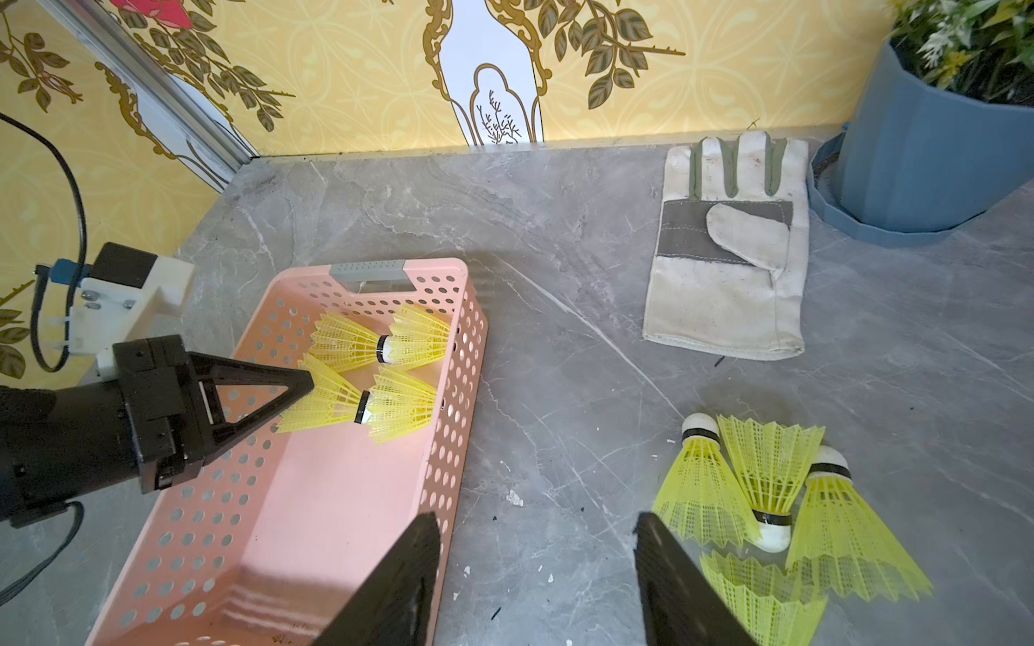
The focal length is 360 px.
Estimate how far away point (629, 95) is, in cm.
45.1
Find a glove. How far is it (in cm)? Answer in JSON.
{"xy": [730, 259], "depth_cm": 35.3}
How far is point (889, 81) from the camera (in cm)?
26.2
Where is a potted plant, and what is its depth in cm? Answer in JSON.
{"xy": [938, 138], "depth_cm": 25.4}
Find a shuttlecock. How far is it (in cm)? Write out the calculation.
Pixel: (849, 557)
Edge pixels: (801, 572), (879, 518)
Apparent size = √((879 - 801)² + (572 - 518)²) = 95 px
True size ≈ 5.4 cm
Distance = focal length · true size / apparent size = 360 · 5.4 / 95 = 20.5 cm
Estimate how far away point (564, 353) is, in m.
0.347
